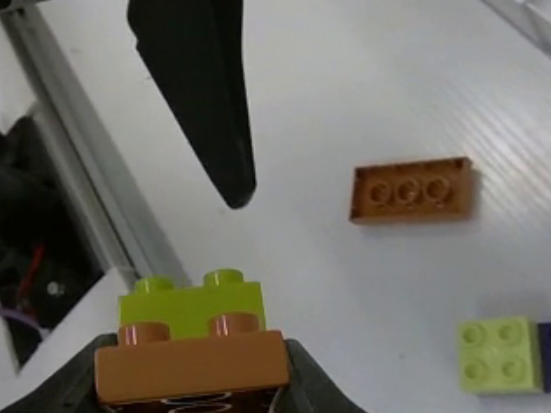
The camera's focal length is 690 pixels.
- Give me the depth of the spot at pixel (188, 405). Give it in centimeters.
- 12.2 centimeters
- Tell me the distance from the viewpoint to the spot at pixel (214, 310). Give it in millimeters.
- 142 millimeters
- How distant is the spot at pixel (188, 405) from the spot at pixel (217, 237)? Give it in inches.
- 12.9 inches
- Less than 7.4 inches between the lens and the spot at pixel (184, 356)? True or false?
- true
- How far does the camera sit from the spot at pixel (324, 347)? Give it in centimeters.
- 38.1 centimeters
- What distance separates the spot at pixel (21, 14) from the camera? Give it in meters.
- 0.678 meters
